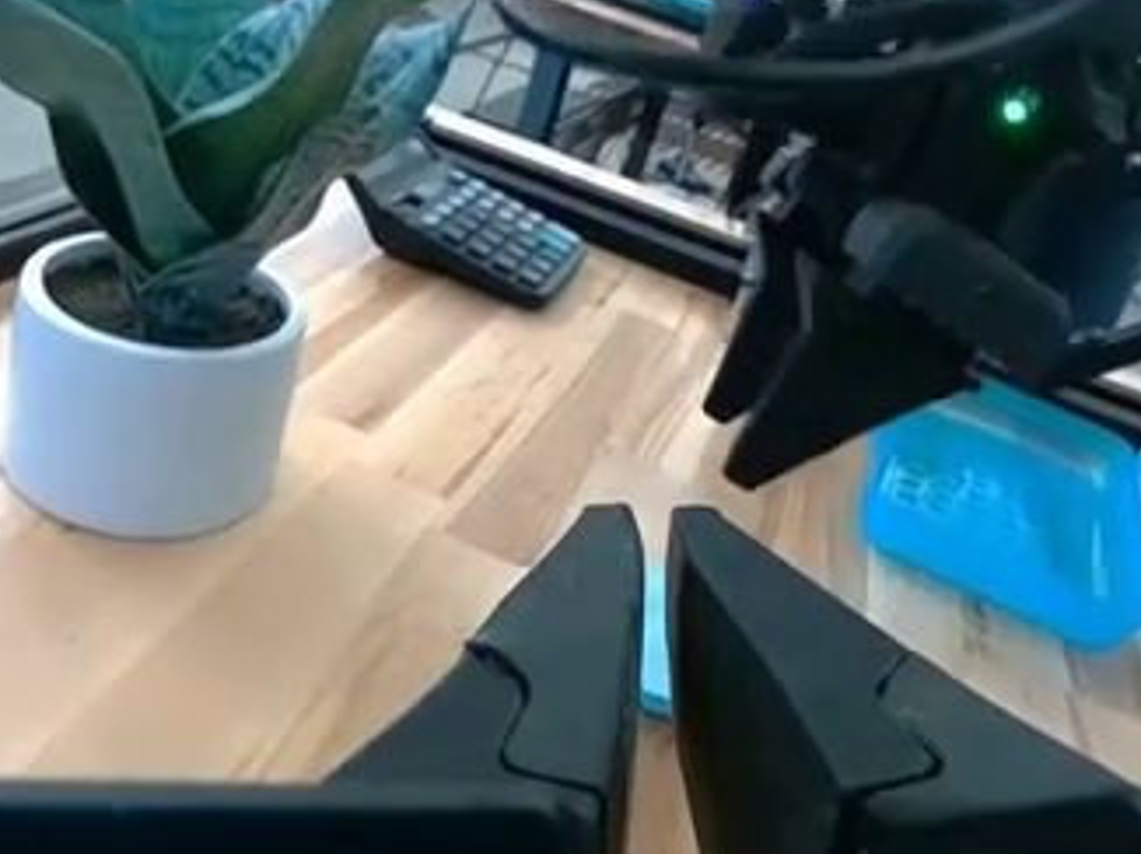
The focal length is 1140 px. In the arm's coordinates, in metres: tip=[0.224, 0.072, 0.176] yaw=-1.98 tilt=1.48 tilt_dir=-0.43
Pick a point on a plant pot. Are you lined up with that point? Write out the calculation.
Plant pot: at (159, 383)
Spot straight below the gripper: below the image
Error right in the image ≈ -0.112 m
Error up in the image ≈ 0.238 m
Image right, in the arm's axes = (cos(yaw), sin(yaw)) = (cos(-1.98), sin(-1.98)) = (-0.398, -0.917)
Image up, in the arm's axes = (-sin(yaw), cos(yaw)) = (0.917, -0.398)
Move = error right × image right + error up × image up = -0.112 × (-0.398, -0.917) + 0.238 × (0.917, -0.398) = (0.263, 0.008) m
New position = tip + move = (0.224, 0.072) + (0.263, 0.008) = (0.487, 0.080) m
Length of the move = √(0.263² + 0.008²) = 0.263 m
Lined up (within 0.02 m)? 0.263 ≥ 0.02, so no
